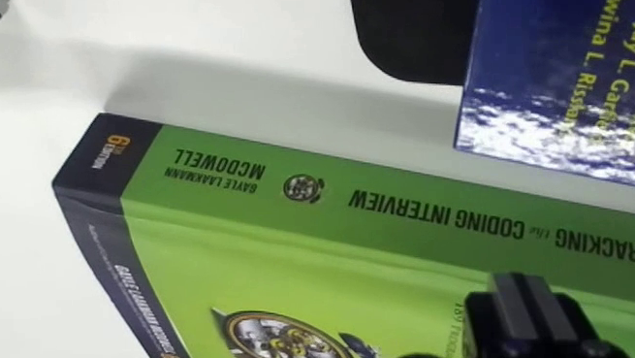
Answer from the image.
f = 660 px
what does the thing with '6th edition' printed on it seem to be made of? it seems to be made of paper with a glossy printed cover.
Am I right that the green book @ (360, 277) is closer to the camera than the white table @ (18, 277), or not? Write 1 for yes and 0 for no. 1
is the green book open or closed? closed
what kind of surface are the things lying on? a plain white surface, likely a tabletop
